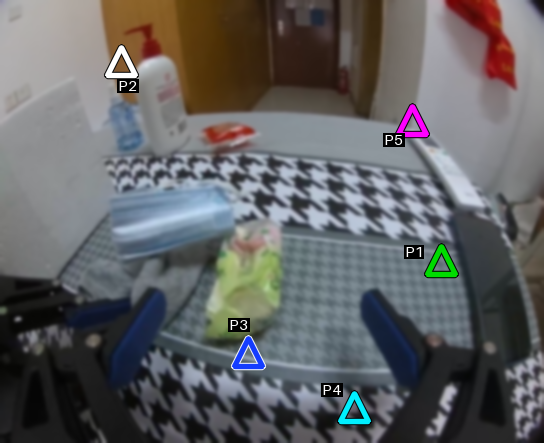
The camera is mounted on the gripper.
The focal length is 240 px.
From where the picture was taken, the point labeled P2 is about 105 cm away.
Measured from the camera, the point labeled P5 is 98 cm away.
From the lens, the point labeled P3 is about 13 cm away.
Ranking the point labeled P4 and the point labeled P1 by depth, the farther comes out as the point labeled P1.
